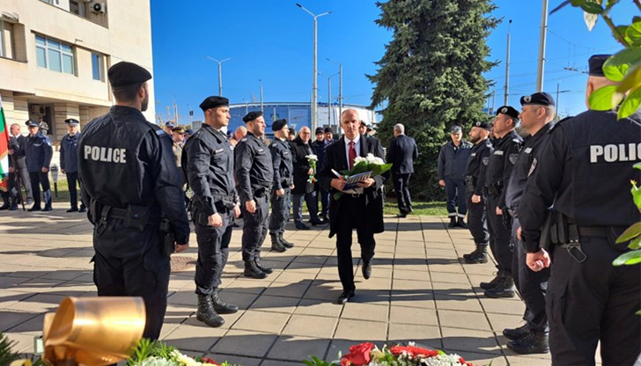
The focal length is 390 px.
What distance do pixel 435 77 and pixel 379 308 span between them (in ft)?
37.2

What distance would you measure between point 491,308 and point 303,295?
6.88 ft

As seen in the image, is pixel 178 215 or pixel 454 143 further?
pixel 454 143

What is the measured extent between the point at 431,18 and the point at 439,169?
7735mm

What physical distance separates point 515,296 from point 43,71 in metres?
26.8

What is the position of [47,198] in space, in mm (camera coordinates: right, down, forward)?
(-7317, 414, 10516)

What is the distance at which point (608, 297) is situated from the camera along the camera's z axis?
2131mm

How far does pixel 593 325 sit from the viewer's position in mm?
2129

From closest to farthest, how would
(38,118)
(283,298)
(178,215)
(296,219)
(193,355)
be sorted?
(178,215)
(193,355)
(283,298)
(296,219)
(38,118)

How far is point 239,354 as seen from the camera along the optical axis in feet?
10.6

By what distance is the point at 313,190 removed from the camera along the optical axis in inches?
349

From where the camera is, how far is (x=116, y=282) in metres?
2.56

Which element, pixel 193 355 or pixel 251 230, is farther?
pixel 251 230

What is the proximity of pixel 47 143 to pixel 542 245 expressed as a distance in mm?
11657

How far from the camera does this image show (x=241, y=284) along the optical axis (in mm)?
4969

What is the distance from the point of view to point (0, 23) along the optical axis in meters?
19.9

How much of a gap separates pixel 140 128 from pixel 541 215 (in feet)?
8.48

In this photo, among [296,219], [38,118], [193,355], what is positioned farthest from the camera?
[38,118]

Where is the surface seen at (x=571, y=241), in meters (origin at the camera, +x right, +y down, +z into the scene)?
(1.43, 0.33, 2.23)

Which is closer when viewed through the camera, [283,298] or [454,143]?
[283,298]

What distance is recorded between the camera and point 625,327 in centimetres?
211

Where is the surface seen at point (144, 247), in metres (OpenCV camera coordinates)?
(-1.12, 0.41, 2.49)

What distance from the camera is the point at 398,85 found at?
14.5 m
